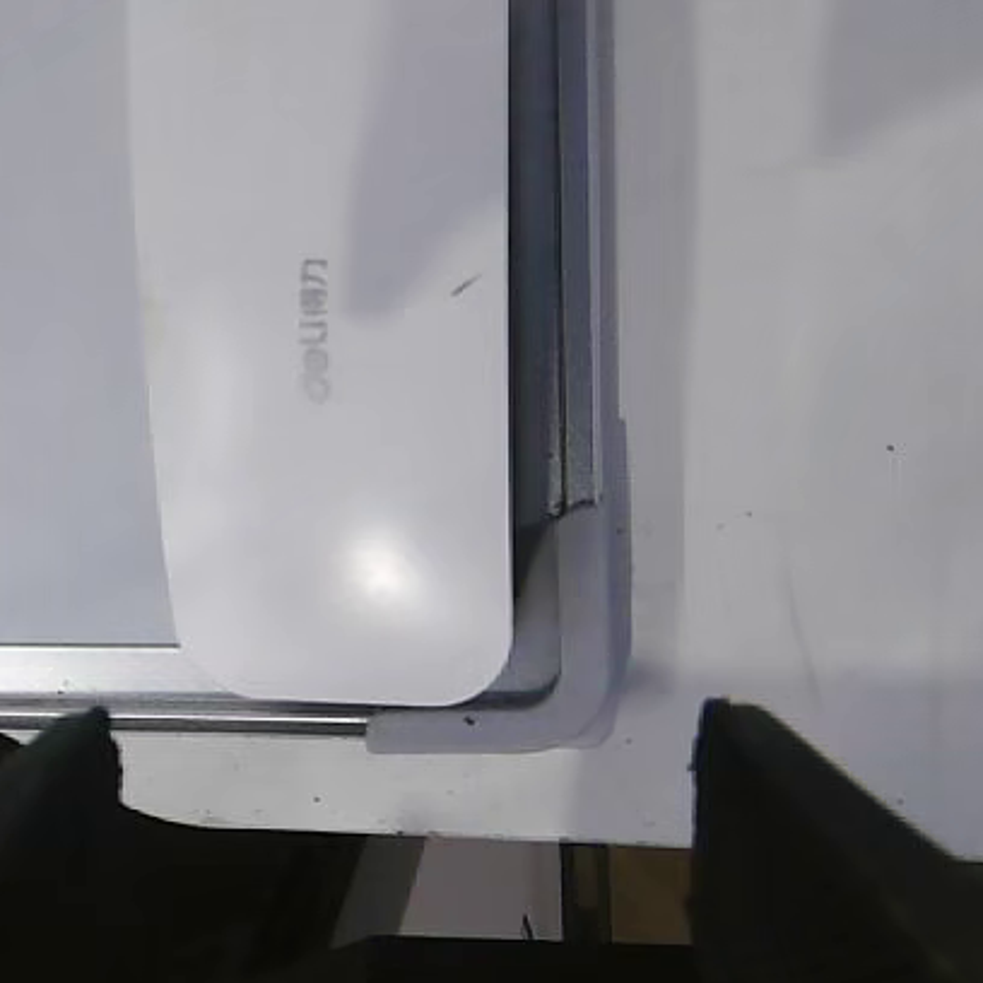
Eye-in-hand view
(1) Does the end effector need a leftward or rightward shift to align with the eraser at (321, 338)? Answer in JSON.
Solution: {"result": "left"}
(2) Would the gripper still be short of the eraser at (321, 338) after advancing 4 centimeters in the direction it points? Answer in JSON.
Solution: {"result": true}
